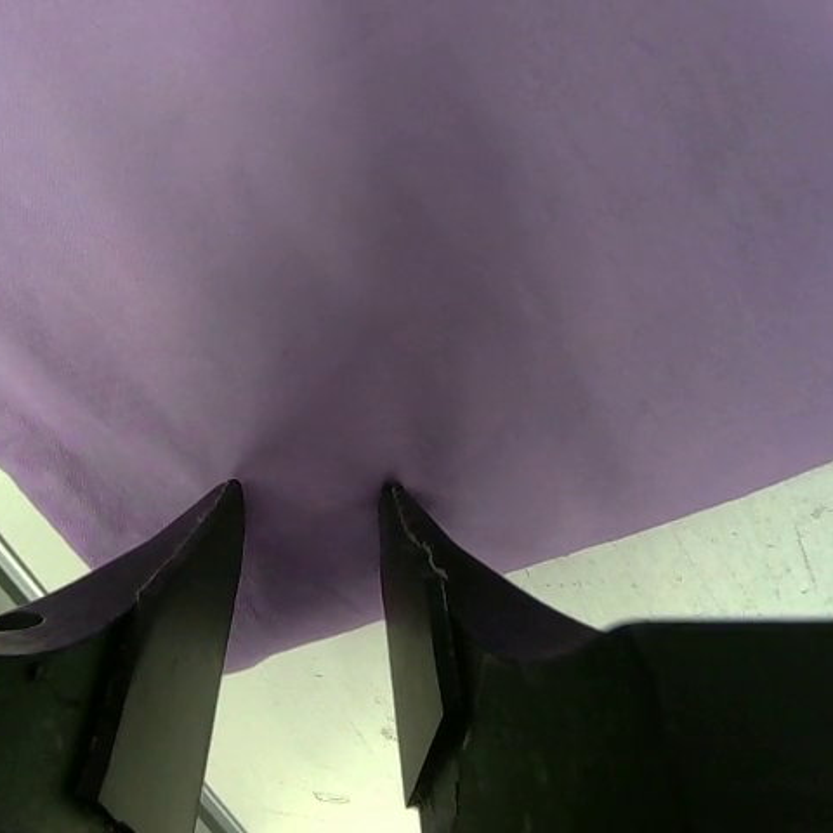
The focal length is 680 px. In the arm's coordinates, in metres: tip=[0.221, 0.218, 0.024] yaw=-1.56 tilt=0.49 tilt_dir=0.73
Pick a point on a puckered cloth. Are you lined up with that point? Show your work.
Puckered cloth: pixel (313, 495)
Going straight down, the gripper lands at: (320, 486)
Error right in the picture ≈ -0.002 m
Error up in the picture ≈ -0.004 m
Picture right, in the arm's axes = (cos(yaw), sin(yaw)) = (cos(-1.56), sin(-1.56)) = (0.011, -1.000)
Picture up, in the arm's axes = (-sin(yaw), cos(yaw)) = (1.000, 0.011)
Move = error right · picture right + error up · picture up = -0.002 · (0.011, -1.000) + (-0.004) · (1.000, 0.011) = (-0.004, 0.002) m
New position = tip + move = (0.221, 0.218) + (-0.004, 0.002) = (0.217, 0.220) m
Length of the move = √((-0.004)² + 0.002²) = 0.004 m
Lined up (within 0.02 m)? 0.004 < 0.02, so yes
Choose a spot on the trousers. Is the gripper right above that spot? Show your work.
Trousers: pixel (356, 209)
Going straight down, the gripper lands at: (320, 486)
Error right in the picture ≈ 0.008 m
Error up in the picture ≈ 0.062 m
Picture right, in the arm's axes = (cos(yaw), sin(yaw)) = (cos(-1.56), sin(-1.56)) = (0.011, -1.000)
Picture up, in the arm's axes = (-sin(yaw), cos(yaw)) = (1.000, 0.011)
Move = error right · picture right + error up · picture up = 0.008 · (0.011, -1.000) + 0.062 · (1.000, 0.011) = (0.062, -0.007) m
New position = tip + move = (0.221, 0.218) + (0.062, -0.007) = (0.283, 0.211) m
Length of the move = √(0.062² + (-0.007)²) = 0.062 m
Lined up (within 0.02 m)? 0.062 ≥ 0.02, so no
